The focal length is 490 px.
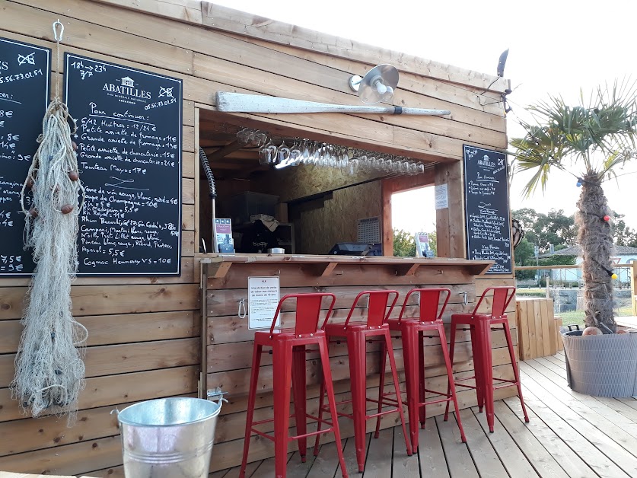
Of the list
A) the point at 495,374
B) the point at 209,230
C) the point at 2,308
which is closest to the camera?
the point at 2,308

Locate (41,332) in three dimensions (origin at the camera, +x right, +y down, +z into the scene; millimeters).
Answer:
(-1219, 410, 2160)

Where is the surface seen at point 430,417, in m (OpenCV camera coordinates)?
(0.86, 1.36, 3.75)

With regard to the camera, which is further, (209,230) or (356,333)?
(209,230)

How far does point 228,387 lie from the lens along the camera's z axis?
8.66ft

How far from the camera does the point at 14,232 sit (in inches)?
88.9

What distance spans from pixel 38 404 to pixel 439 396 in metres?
2.82

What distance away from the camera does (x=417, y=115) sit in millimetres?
3896

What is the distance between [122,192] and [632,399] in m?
4.26

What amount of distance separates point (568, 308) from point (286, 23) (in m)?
6.27

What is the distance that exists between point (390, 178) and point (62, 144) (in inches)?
139

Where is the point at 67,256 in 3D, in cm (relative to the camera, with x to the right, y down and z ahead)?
(-115, 8, 224)

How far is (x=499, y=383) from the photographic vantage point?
4199mm

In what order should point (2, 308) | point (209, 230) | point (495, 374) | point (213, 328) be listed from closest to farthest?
1. point (2, 308)
2. point (213, 328)
3. point (495, 374)
4. point (209, 230)

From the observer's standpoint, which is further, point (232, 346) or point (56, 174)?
point (232, 346)

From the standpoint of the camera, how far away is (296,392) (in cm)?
282

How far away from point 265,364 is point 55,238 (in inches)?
48.7

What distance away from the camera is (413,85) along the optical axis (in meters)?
3.92

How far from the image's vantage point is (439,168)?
436cm

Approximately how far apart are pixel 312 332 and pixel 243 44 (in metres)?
1.81

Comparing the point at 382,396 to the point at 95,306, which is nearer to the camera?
the point at 95,306

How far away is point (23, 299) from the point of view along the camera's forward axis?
2266mm

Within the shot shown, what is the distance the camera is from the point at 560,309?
7121 millimetres
